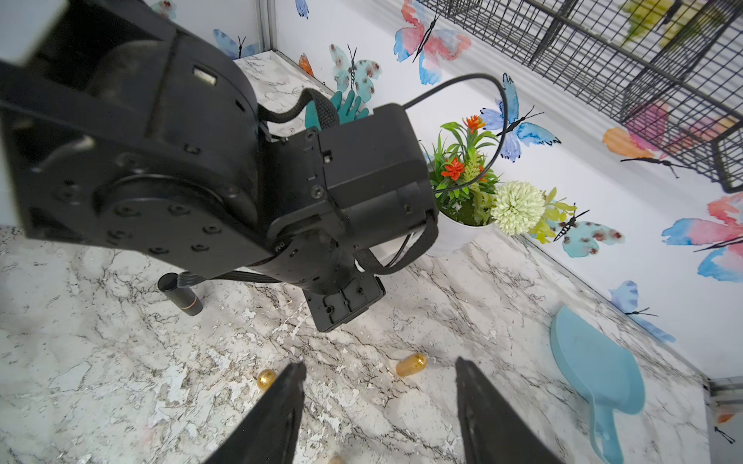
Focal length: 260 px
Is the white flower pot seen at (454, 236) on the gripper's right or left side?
My answer: right.
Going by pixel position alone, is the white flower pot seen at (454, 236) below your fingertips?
No.
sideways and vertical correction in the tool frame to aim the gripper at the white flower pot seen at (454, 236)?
You'd move 11.3 cm right and 8.5 cm down.
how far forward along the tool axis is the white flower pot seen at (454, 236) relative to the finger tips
Something like 26.7 cm.
